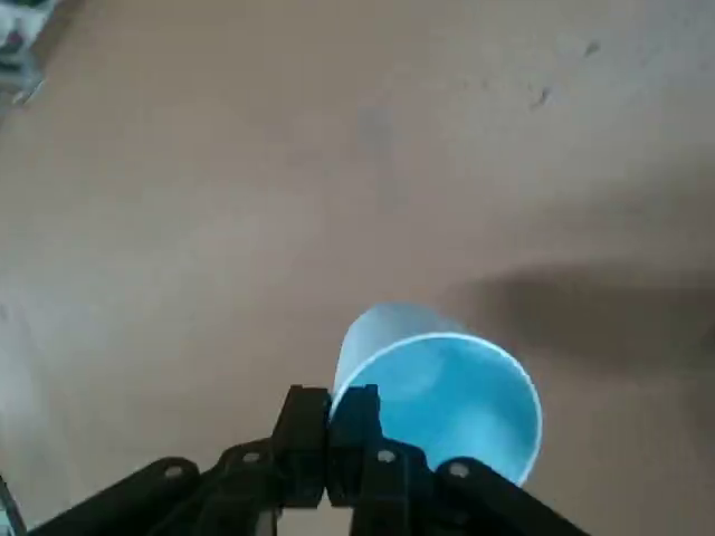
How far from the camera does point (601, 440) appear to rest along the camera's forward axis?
297mm

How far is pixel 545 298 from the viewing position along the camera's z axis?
29.2 cm

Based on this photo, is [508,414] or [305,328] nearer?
[508,414]

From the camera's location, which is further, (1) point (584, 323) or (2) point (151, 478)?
(1) point (584, 323)

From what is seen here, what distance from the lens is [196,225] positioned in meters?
0.474

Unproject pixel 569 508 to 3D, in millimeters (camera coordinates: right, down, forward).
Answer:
(158, 179, 325)

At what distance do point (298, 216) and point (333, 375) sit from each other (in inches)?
6.23

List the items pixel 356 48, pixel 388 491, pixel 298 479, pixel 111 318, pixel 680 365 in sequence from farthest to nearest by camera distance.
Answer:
pixel 111 318 > pixel 356 48 > pixel 680 365 > pixel 298 479 > pixel 388 491

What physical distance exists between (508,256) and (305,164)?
0.185 meters

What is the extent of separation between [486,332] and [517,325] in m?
0.024

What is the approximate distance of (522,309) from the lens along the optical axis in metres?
0.303

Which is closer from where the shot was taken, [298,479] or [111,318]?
[298,479]

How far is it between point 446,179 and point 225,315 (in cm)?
30.6

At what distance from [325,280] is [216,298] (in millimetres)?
165

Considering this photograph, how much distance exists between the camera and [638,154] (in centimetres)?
24.2

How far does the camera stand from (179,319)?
546 mm

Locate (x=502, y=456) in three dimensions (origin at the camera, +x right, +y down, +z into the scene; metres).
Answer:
(0.052, 0.068, 0.158)

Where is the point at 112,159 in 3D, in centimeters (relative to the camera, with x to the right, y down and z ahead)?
(-30.6, -14.0, 52.7)

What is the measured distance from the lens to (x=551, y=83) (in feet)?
0.836

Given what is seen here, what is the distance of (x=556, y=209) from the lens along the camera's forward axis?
0.895 ft

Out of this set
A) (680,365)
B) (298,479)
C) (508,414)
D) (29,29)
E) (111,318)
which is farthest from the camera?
(111,318)

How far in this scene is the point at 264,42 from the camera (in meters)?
0.357

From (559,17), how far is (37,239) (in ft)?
2.659
